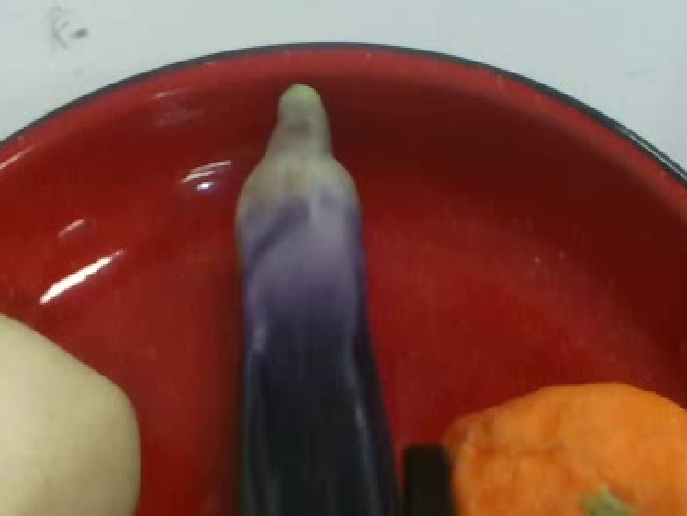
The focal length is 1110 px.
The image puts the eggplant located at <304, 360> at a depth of 23.9 cm.
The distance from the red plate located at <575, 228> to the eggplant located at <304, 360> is 7.1 cm.
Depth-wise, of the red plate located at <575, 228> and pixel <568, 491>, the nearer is pixel <568, 491>.
